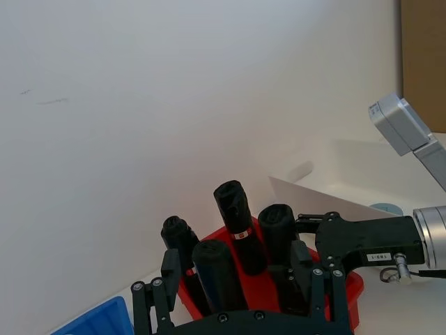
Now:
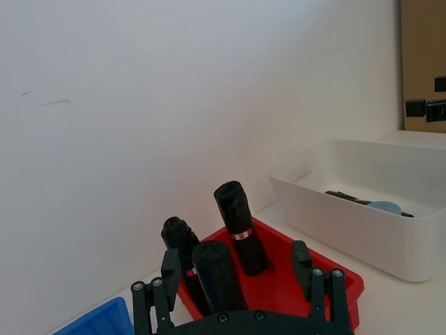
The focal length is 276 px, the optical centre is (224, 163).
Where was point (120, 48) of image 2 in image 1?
[120, 47]
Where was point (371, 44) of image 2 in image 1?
[372, 44]
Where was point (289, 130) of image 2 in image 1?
[289, 129]
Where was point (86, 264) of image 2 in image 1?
[86, 263]
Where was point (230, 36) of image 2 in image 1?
[230, 35]
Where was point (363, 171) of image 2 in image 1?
[363, 171]
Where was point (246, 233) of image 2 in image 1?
[246, 233]
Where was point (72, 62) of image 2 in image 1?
[72, 60]
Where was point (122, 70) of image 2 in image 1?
[123, 69]
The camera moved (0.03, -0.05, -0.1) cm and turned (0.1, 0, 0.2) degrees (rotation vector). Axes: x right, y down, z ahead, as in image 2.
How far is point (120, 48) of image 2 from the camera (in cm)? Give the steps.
In image 1: (120, 47)
Lens distortion: small
Corrected for the turn = (120, 47) rotated by (-0.1, 0, -0.2) degrees = (120, 48)
Shift in x = 120 - 120 = 0 px, too small to triangulate
Estimated depth ~ 44.3 cm
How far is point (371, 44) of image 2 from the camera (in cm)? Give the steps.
In image 1: (372, 44)
Lens distortion: small
Corrected for the turn = (372, 44) rotated by (-0.1, 0, -0.2) degrees = (371, 44)
Shift in x = 371 - 371 = 0 px, too small to triangulate
Estimated depth ~ 72.7 cm
